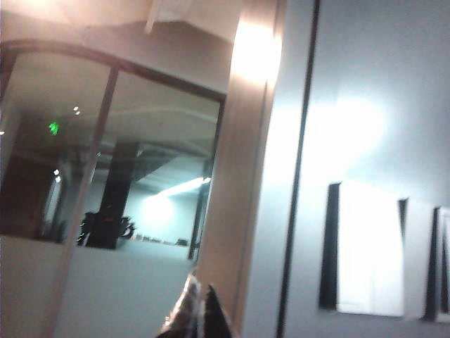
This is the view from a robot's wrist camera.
> Project the fingertip-to-plates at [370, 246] vector onto the approach axis: how long is it? Tell me briefly.
About 107 mm.
> Tell me whether the plates is left or right of the end effector. Tell me briefly.
My answer: right.
